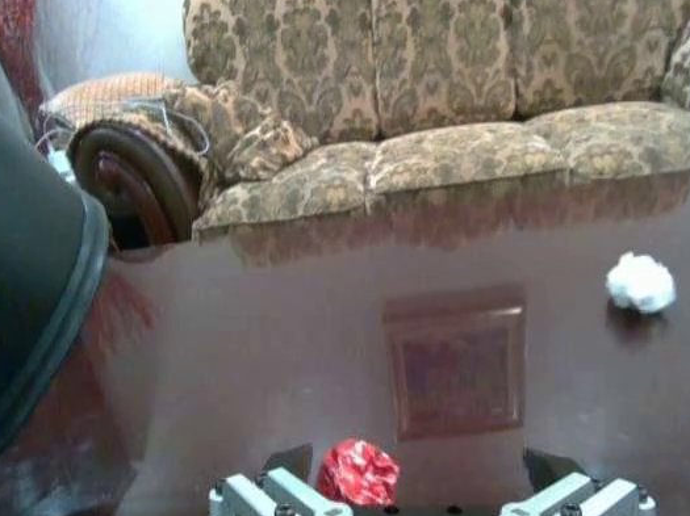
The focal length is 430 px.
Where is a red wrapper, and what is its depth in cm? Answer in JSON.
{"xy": [360, 472], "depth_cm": 28.6}
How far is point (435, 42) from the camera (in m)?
1.585
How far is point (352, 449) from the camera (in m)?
0.298
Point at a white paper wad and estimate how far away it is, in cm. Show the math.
Location: (640, 282)
Edges: (635, 310), (648, 255)
Size in the image = √((648 - 635)² + (310 - 255)²) = 57 px
Physical size ≈ 5.9 cm
Depth = focal length × physical size / size in the image = 430 × 5.9 / 57 = 44.5 cm
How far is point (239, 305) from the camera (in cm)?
61.1
